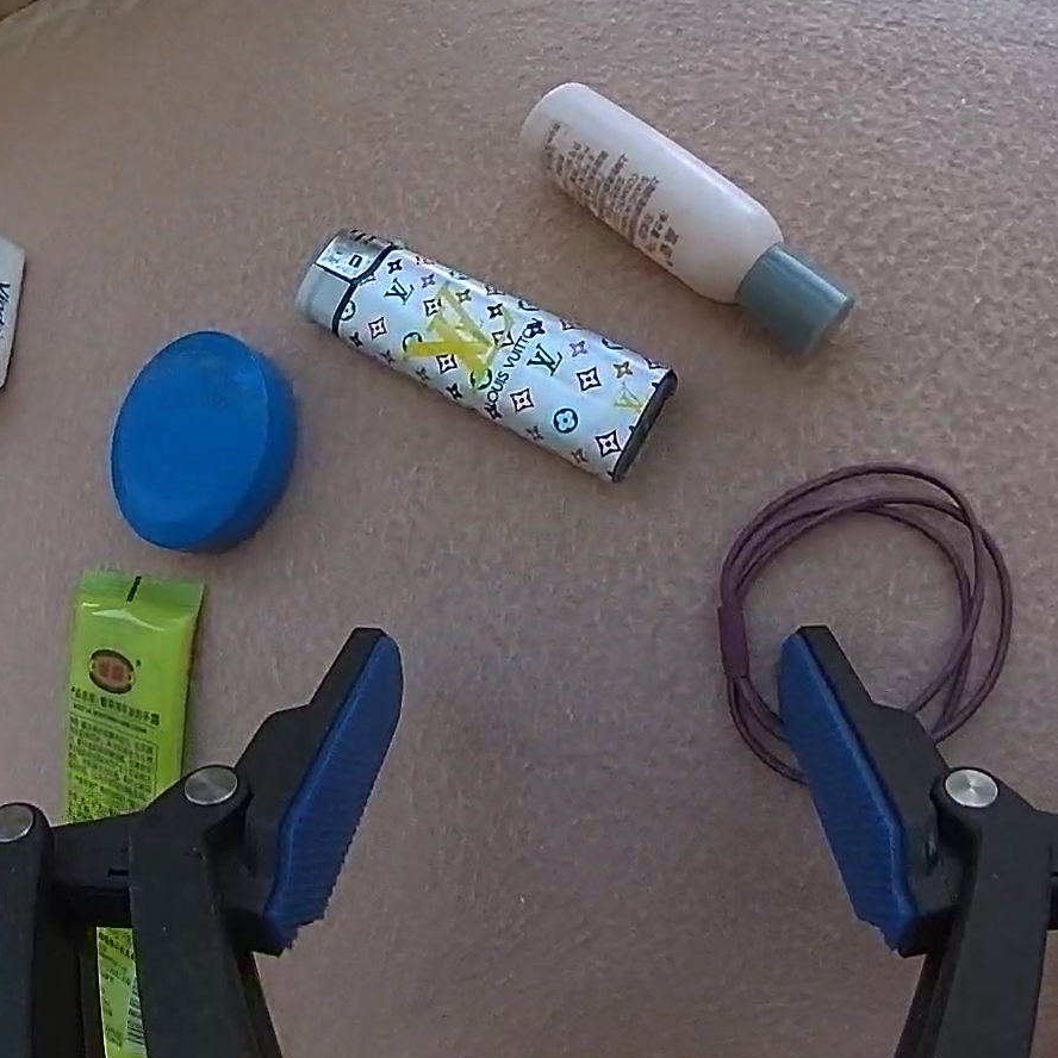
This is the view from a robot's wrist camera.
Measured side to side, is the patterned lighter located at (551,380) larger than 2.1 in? No
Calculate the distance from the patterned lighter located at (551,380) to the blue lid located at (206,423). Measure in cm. About 8 cm apart.
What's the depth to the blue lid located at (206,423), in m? It's 0.15 m away.
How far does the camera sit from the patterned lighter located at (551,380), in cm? I'd estimate 13 cm.
